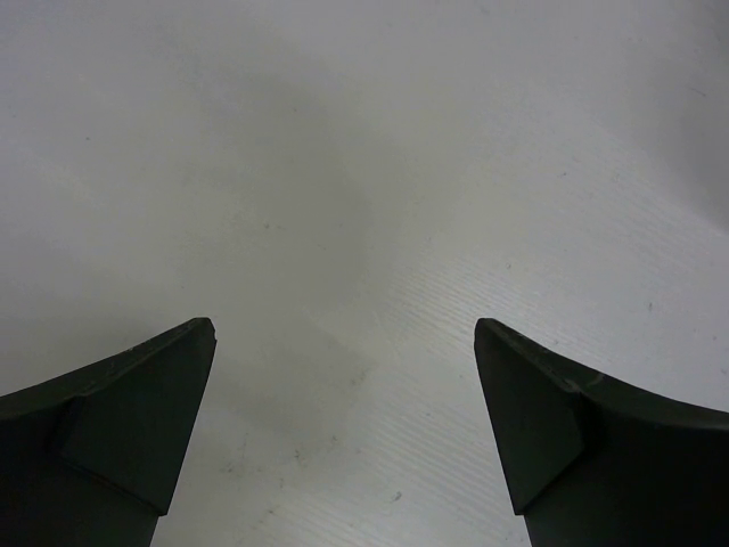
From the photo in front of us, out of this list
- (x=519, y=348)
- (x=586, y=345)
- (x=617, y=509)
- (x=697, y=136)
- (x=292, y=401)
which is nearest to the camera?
(x=617, y=509)

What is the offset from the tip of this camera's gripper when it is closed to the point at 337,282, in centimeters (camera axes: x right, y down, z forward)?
(-1.0, -1.5, 9.3)

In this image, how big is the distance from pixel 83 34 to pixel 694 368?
15.70 inches

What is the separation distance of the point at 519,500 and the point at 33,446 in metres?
0.103

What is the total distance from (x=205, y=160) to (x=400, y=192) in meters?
0.110

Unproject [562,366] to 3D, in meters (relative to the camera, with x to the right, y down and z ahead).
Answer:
(0.044, 0.019, 0.100)

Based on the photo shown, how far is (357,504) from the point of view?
227 millimetres

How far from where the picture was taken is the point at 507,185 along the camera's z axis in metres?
0.261

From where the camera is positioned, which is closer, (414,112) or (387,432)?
(387,432)

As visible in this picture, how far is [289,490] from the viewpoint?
225mm

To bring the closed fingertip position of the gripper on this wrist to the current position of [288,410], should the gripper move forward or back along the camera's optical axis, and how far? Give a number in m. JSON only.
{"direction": "forward", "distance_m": 0.081}

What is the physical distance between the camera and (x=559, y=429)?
0.088 m

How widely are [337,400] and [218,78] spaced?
0.192 meters

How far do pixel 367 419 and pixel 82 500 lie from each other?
0.548ft

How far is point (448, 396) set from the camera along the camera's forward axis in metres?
0.240

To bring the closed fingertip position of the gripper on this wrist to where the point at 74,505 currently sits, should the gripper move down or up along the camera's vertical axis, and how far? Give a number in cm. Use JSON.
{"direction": "down", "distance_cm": 2.3}

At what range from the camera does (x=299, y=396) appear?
23.2 cm

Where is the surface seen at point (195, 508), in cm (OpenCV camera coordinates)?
(-8.5, 11.3, 21.9)

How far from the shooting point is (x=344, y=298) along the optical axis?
242mm

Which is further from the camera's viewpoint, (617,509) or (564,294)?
(564,294)

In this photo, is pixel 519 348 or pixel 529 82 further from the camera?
pixel 529 82

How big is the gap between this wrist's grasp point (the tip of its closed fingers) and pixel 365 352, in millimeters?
92

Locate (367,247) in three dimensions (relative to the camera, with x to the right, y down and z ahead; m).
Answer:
(0.000, -0.018, 0.247)

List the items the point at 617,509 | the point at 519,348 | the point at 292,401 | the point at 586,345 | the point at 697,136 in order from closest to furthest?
the point at 617,509, the point at 519,348, the point at 292,401, the point at 586,345, the point at 697,136

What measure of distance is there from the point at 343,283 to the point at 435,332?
57 millimetres

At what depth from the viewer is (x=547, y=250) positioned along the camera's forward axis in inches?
10.13

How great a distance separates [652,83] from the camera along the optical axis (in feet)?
0.925
